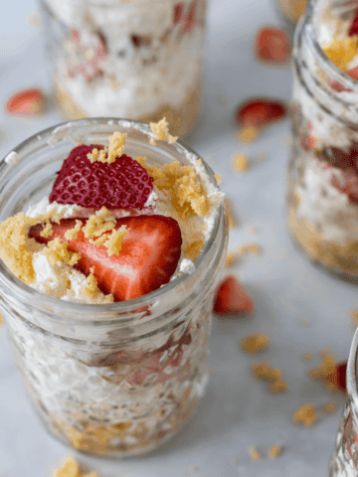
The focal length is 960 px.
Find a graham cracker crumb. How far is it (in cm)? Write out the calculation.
Location: (109, 150)
Edge pixels: (91, 163), (127, 136)
Span in the image = √((127 − 91)² + (163 − 136)²) = 45 px
True span ≈ 1.4 cm
Depth = focal length × true span / span in the image = 960 × 1.4 / 45 = 29.9 cm
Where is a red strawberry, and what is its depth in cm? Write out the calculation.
Location: (132, 258)
Edge pixels: (29, 235), (178, 258)
Span in the image = √((178 − 29)² + (258 − 235)²) = 151 px
True span ≈ 4.6 cm
Depth = focal length × true span / span in the image = 960 × 4.6 / 151 = 29.2 cm
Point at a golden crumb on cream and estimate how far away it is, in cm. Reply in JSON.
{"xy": [161, 131], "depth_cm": 30.8}
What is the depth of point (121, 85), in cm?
40.8
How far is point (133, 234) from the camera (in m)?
0.296
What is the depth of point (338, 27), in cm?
37.1
